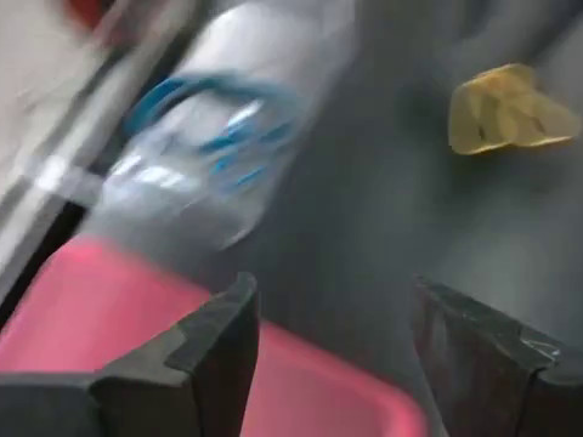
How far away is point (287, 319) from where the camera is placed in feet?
0.955

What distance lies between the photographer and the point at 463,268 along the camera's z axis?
0.279 metres

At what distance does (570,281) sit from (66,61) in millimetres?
1980

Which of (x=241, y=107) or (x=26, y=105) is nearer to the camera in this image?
(x=241, y=107)

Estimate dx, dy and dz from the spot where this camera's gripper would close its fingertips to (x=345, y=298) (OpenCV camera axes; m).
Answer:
(0.027, 0.038, 0.179)

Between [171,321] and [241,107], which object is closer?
[171,321]

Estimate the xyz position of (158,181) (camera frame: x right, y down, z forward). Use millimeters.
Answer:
(-119, -33, 353)

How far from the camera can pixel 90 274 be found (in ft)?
0.953

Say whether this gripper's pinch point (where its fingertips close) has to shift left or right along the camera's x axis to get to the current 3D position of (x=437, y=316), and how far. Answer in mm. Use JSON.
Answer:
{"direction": "right", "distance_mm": 19}

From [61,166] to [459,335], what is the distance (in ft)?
1.230

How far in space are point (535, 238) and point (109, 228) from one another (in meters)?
0.341

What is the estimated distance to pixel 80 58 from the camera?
66.32 inches

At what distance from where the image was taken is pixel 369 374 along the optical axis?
0.267 metres

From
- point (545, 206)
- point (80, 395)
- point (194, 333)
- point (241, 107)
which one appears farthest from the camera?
point (241, 107)

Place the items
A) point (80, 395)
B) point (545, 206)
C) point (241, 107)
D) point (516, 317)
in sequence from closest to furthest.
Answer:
1. point (80, 395)
2. point (516, 317)
3. point (545, 206)
4. point (241, 107)

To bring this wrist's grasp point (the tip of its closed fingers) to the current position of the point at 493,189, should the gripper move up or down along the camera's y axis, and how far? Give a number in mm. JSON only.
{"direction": "up", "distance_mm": 42}

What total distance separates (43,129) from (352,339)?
173.4 centimetres

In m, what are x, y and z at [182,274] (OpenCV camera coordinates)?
(-0.088, 0.046, 0.319)

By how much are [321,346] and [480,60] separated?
273mm

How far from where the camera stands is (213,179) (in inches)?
13.50

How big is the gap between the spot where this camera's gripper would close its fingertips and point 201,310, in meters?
0.041

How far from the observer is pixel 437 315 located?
0.084 metres

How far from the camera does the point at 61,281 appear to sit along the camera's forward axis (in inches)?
10.73

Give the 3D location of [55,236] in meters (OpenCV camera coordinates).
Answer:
(-0.208, 0.016, 0.348)

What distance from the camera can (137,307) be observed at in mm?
314

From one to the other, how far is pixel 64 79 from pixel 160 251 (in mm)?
1690

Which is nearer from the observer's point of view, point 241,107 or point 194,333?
point 194,333
